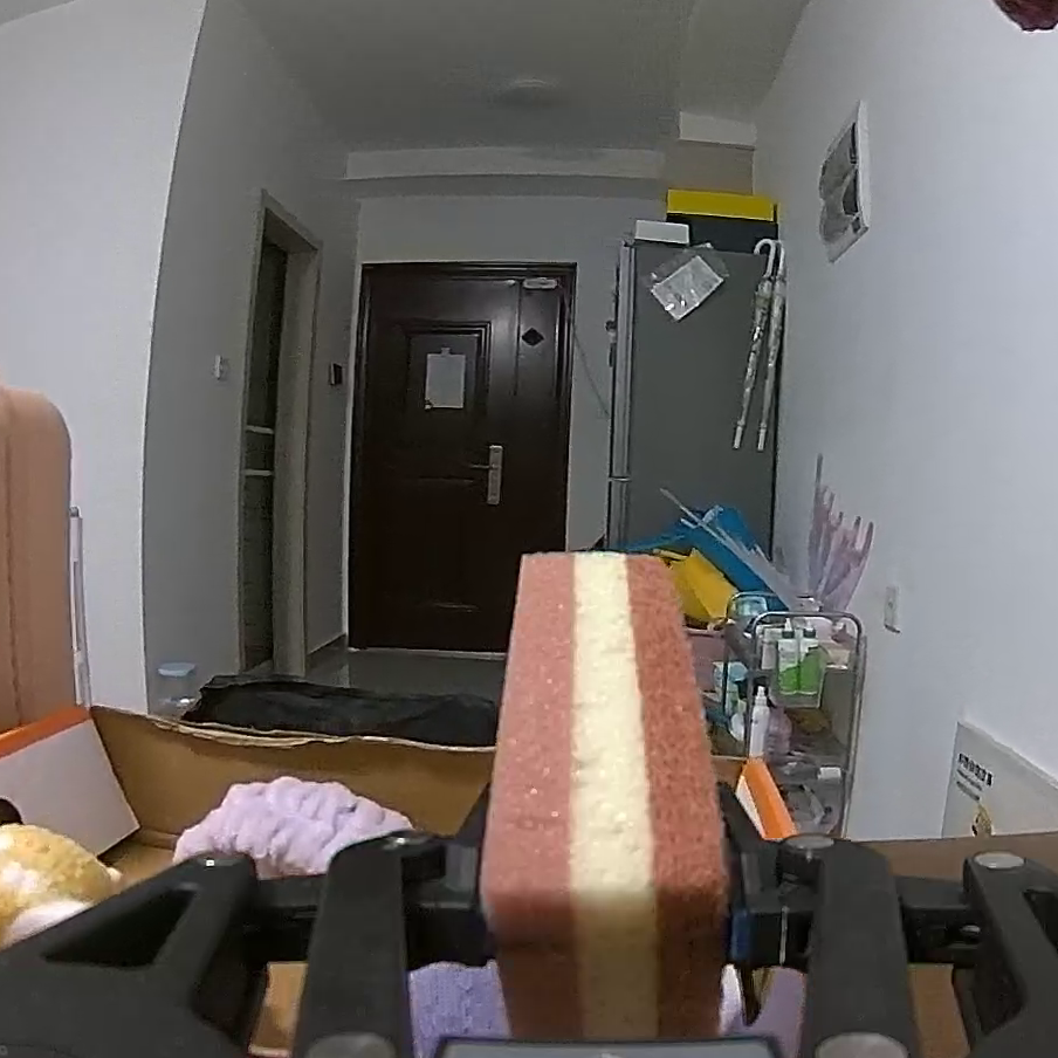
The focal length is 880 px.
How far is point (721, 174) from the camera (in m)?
3.32
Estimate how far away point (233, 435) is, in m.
3.03
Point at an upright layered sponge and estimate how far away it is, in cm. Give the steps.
Pixel: (603, 806)
Endpoints: (488, 797), (718, 797)
Size in the image = 718 - 488 = 230 px
Physical size ≈ 2.9 cm
Distance = focal length · physical size / size in the image = 880 · 2.9 / 230 = 11.1 cm
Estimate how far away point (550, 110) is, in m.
3.58
